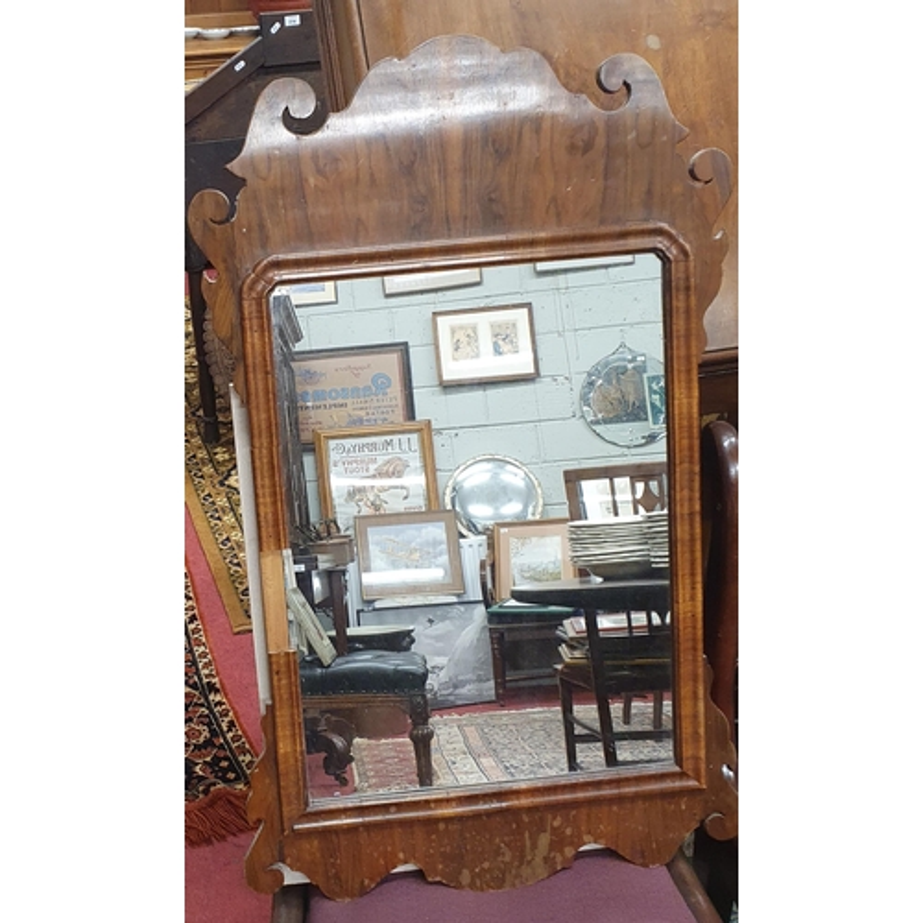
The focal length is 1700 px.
Give me a length estimate for the antique furniture @ (440, 213).
=> roughly 0.91 metres
I need the width of the antique furniture @ (440, 213).
=> roughly 0.48 metres
Can you estimate how wide the mirror glass @ (458, 449) actually is?
=> roughly 0.42 metres
I'd like the distance from the camera to the mirror glass @ (458, 449).
=> roughly 1.87 metres
If you stretched a string from the mirror glass @ (458, 449) straight to the antique furniture @ (440, 213), how long would it be?
=> roughly 0.26 metres
